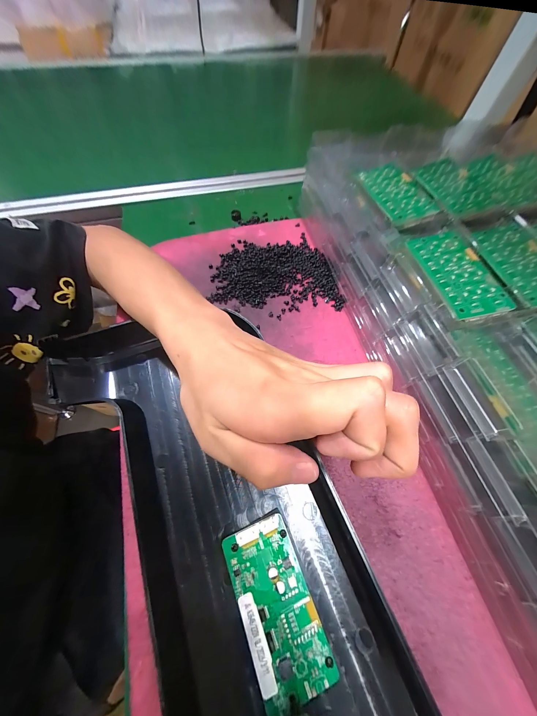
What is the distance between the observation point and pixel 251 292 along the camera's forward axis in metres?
0.290

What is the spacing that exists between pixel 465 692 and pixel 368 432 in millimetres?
219

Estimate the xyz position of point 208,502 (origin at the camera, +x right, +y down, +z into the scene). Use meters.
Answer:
(-0.049, 0.118, 0.196)

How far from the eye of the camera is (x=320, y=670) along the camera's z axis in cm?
15.1

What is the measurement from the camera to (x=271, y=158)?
26.17 inches

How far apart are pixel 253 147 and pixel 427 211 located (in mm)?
571

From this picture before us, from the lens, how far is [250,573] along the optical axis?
17.1 centimetres

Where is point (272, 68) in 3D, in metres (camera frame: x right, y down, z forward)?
(0.010, -0.687, 0.569)

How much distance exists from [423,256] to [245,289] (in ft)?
0.603

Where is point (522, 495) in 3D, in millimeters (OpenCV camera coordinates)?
(169, 91, 160)

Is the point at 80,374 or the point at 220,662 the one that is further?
the point at 80,374

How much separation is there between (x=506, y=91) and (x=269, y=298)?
0.442 meters

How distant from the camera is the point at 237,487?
7.96 inches

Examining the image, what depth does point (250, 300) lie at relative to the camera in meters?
0.289

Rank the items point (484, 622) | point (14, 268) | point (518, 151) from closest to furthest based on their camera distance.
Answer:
point (484, 622) < point (14, 268) < point (518, 151)

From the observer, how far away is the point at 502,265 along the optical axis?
219mm

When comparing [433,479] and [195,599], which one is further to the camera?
[433,479]

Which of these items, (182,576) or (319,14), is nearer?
(182,576)

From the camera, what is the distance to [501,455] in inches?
6.56

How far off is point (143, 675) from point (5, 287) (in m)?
0.301

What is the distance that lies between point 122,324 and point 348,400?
216 millimetres

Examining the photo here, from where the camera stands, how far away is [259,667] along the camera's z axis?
151mm

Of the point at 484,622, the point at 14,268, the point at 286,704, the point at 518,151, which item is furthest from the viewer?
the point at 518,151
